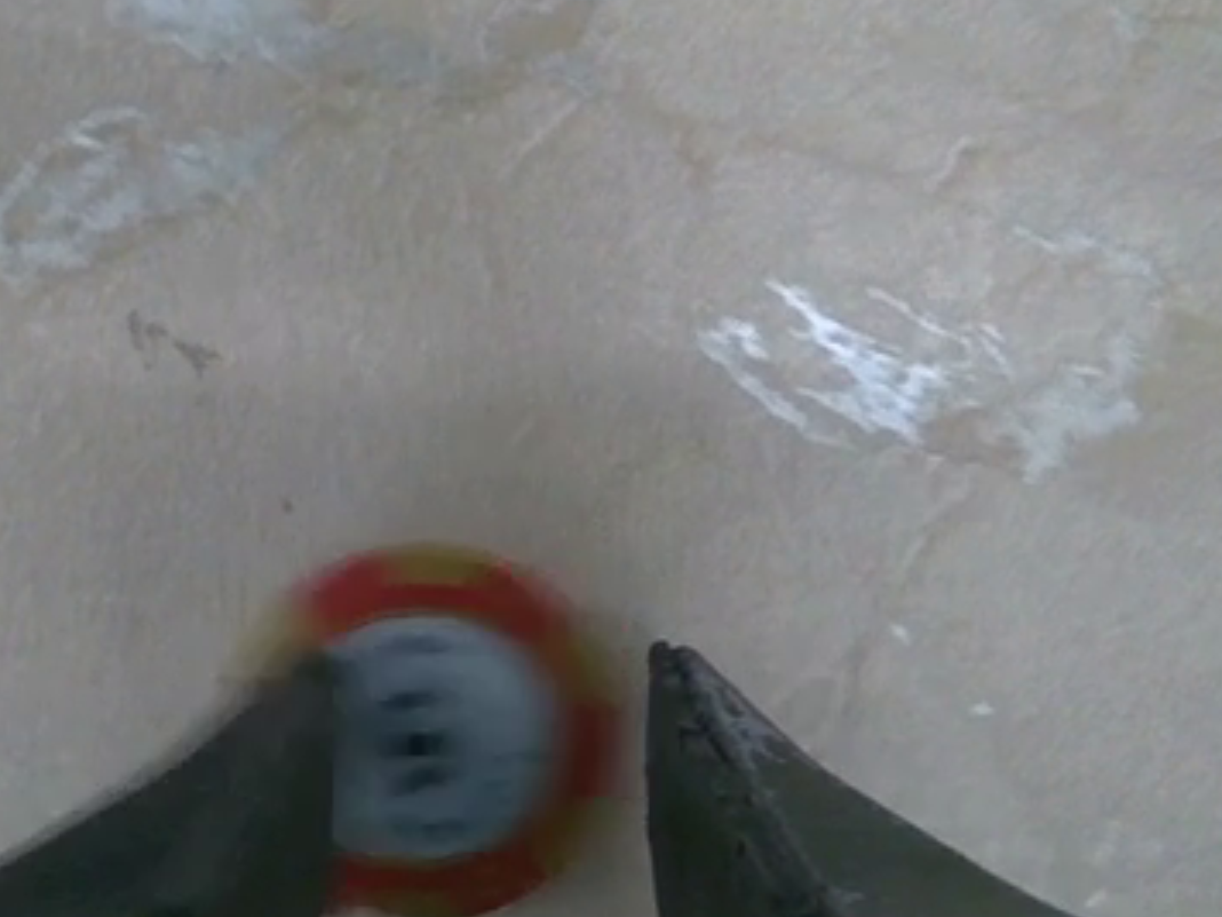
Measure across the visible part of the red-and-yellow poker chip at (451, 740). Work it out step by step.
Physical size ≈ 3.8 cm
Endpoints: (383, 552), (510, 901)
Apparent size = √((510 - 383)² + (901 - 552)²) = 371 px
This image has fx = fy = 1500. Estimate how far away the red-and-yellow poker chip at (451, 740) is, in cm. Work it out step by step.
Distance = focal length × physical size / apparent size = 1500 × 3.8 / 371 = 15.4 cm
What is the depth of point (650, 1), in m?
0.150
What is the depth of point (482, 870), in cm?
15.4
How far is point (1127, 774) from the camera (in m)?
0.159
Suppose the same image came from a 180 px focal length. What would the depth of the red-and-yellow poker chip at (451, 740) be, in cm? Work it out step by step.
Distance = focal length × physical size / apparent size = 180 × 3.8 / 371 = 1.8 cm
